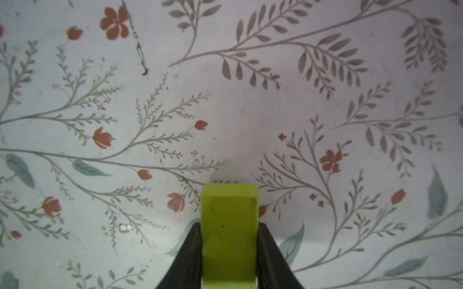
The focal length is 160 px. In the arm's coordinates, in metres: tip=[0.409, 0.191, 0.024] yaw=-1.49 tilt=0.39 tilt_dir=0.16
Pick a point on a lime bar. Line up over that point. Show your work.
Lime bar: at (229, 201)
Spot straight below the gripper: (228, 232)
Offset right in the picture ≈ 0.001 m
Offset up in the picture ≈ 0.022 m
Picture right, in the arm's axes = (cos(yaw), sin(yaw)) = (cos(-1.49), sin(-1.49)) = (0.081, -0.997)
Picture up, in the arm's axes = (-sin(yaw), cos(yaw)) = (0.997, 0.081)
Move = offset right · picture right + offset up · picture up = 0.001 · (0.081, -0.997) + 0.022 · (0.997, 0.081) = (0.022, 0.001) m
Target = tip + move = (0.409, 0.191) + (0.022, 0.001) = (0.431, 0.192) m
Distance to move = √(0.022² + 0.001²) = 0.022 m
Lined up before moving (within 0.02 m)? 0.022 ≥ 0.02, so no
